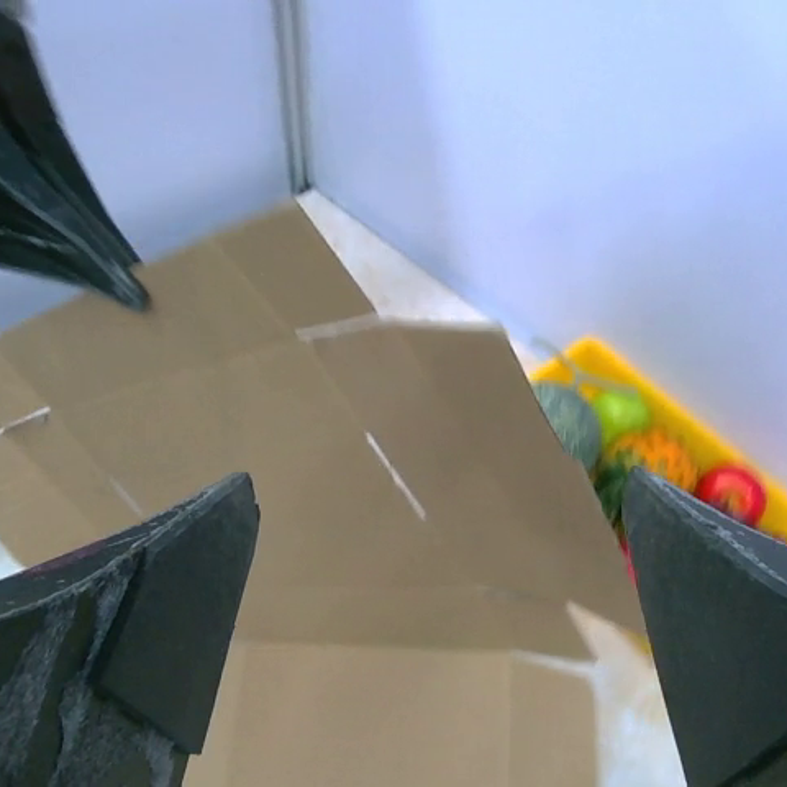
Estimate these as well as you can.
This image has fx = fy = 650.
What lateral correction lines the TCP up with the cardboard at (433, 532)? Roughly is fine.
Left: 0.01 metres.
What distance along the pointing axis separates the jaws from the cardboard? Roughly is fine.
About 0.09 metres.
